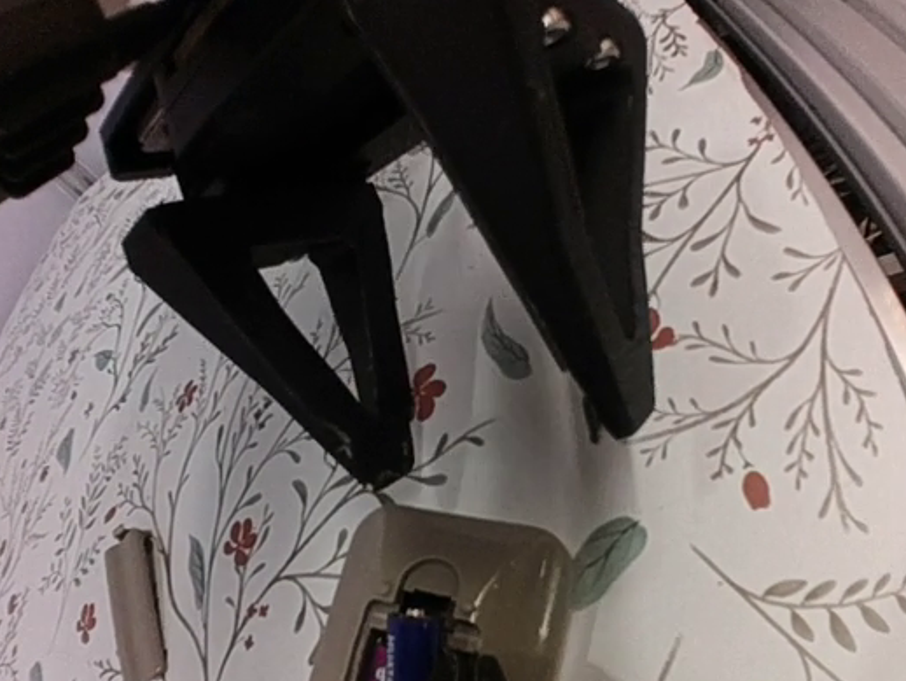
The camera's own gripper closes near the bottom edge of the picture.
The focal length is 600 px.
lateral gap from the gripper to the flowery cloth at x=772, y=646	right: 5.7 cm
